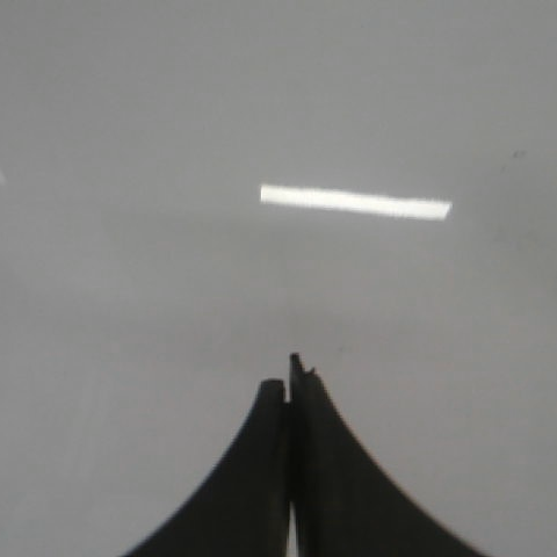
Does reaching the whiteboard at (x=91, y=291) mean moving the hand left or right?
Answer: Left, that's it.
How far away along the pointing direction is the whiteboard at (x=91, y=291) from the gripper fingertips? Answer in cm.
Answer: 25.8 cm more.
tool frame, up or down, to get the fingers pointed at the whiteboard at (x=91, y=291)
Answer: Shift down.
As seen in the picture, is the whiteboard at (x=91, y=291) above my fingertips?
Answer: Yes.
